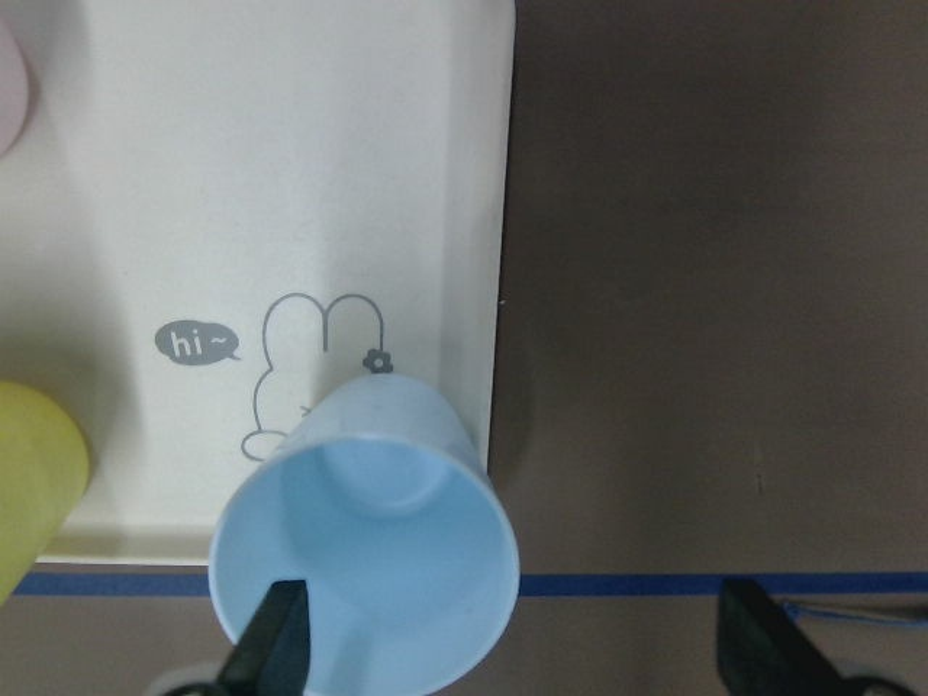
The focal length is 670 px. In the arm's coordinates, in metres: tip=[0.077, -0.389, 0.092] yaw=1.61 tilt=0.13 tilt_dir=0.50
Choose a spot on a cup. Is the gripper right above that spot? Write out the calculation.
Cup: at (371, 506)
Spot straight below the gripper: (513, 565)
Gap right in the image ≈ -0.044 m
Gap up in the image ≈ -0.019 m, after correcting for the viewing angle (in raw pixels, the point is above the landing spot)
Image right, in the arm's axes = (cos(yaw), sin(yaw)) = (cos(1.61), sin(1.61)) = (-0.039, 0.999)
Image up, in the arm's axes = (-sin(yaw), cos(yaw)) = (-0.999, -0.039)
Move = gap right × image right + gap up × image up = -0.044 × (-0.039, 0.999) + (-0.019) × (-0.999, -0.039) = (0.021, -0.043) m
Target = tip + move = (0.077, -0.389) + (0.021, -0.043) = (0.098, -0.432) m
Length of the move = √(0.021² + (-0.043)²) = 0.048 m
Lined up (within 0.02 m)? 0.048 ≥ 0.02, so no
